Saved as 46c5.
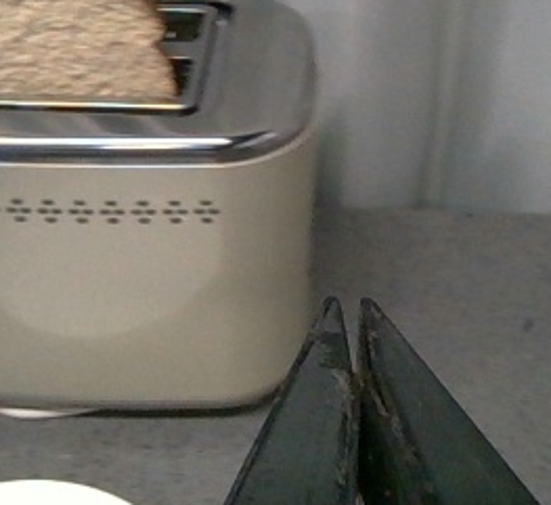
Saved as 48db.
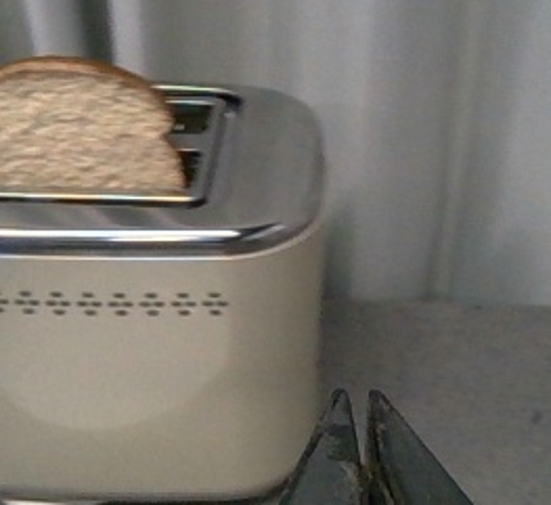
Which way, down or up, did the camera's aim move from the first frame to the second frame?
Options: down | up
up
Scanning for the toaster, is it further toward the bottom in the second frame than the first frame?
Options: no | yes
yes
